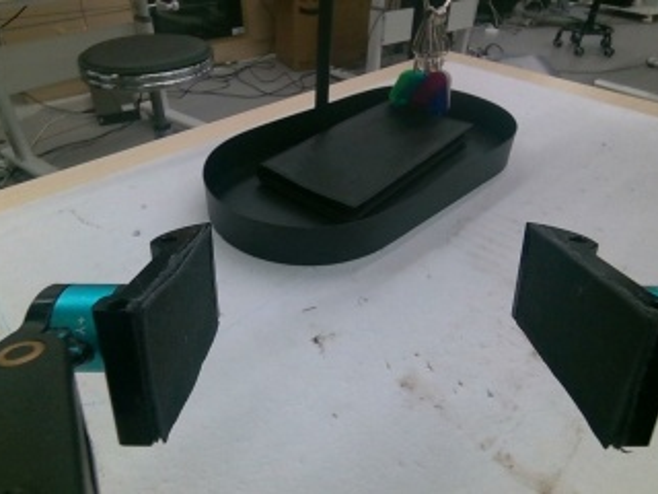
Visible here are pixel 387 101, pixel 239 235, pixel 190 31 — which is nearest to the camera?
pixel 239 235

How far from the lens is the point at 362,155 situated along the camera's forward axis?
1.174ft

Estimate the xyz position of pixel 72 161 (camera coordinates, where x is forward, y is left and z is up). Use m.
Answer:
(1.715, 0.992, 0.331)

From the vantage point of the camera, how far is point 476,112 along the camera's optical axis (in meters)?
0.440

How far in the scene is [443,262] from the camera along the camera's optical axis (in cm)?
28.9

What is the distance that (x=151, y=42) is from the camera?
1.119 metres

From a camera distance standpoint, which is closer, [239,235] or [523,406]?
[523,406]

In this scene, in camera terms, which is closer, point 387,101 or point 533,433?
point 533,433

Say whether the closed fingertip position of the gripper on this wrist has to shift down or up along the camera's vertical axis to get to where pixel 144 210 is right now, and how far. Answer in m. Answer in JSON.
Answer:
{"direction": "up", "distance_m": 0.034}

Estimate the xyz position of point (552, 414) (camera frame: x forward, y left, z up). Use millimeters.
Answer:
(205, -103, -77)

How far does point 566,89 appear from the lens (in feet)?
1.829

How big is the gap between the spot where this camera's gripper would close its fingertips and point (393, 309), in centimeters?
14.8

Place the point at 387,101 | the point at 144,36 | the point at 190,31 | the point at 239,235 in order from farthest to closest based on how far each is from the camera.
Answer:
the point at 190,31 → the point at 144,36 → the point at 387,101 → the point at 239,235

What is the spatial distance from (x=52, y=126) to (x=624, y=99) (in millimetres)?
2140

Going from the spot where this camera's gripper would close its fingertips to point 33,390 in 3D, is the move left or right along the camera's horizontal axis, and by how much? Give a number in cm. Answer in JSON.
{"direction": "left", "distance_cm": 4.6}

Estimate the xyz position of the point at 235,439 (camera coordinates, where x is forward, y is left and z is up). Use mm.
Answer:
(193, 41, -83)

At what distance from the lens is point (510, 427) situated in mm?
200

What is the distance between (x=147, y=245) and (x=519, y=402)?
24.0cm

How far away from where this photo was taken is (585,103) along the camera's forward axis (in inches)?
20.47

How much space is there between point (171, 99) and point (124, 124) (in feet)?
1.065

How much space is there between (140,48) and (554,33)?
324.0 centimetres

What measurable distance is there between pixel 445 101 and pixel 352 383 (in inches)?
12.46

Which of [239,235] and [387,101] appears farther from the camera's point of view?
[387,101]

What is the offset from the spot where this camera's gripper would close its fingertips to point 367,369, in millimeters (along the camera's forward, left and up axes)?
(109, -10, -54)

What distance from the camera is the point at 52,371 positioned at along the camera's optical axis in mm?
59

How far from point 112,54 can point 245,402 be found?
108.8 cm

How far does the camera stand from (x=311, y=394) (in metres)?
0.212
